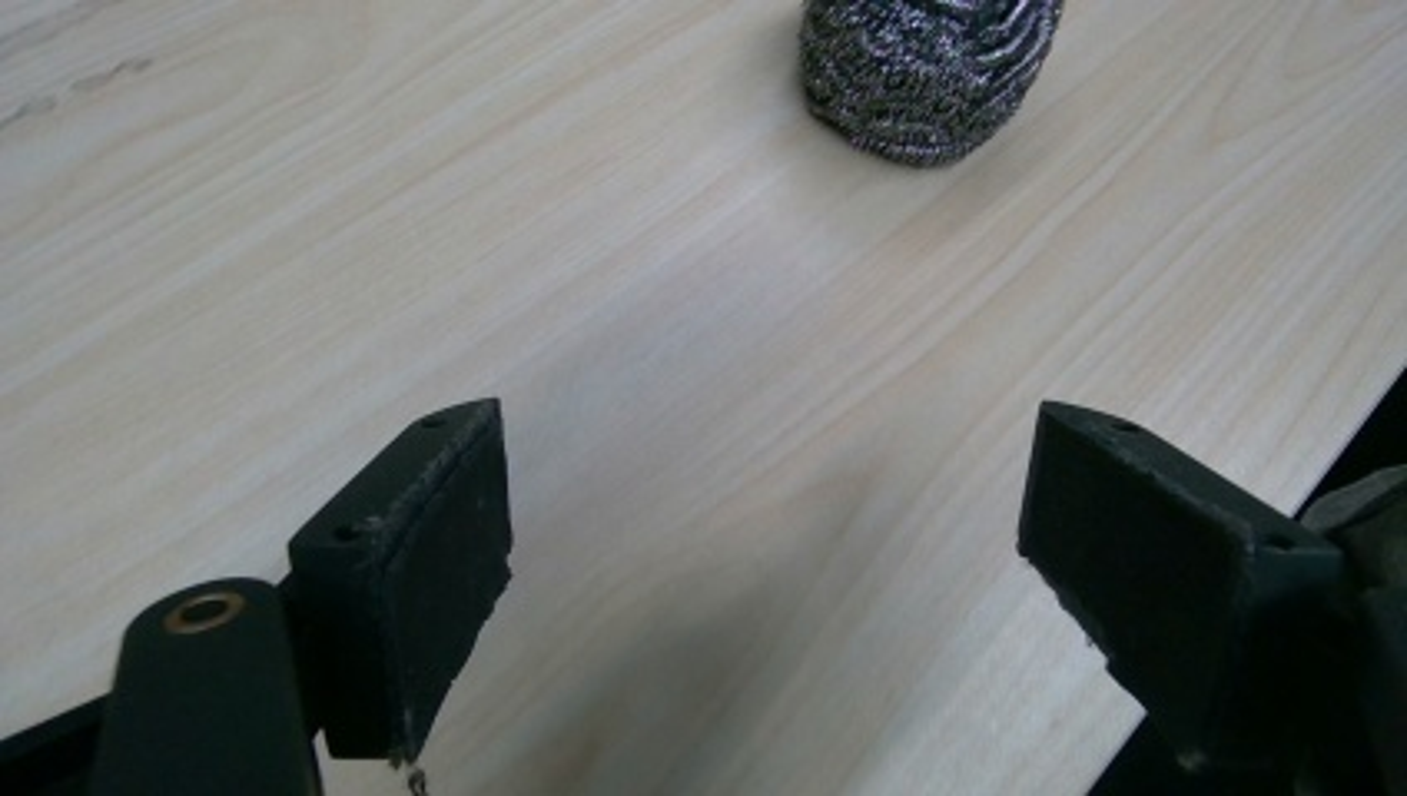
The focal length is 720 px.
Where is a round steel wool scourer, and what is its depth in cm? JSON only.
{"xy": [920, 67], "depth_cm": 15.7}
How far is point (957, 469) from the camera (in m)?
0.155
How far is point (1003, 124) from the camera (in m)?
0.177
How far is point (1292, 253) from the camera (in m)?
0.182
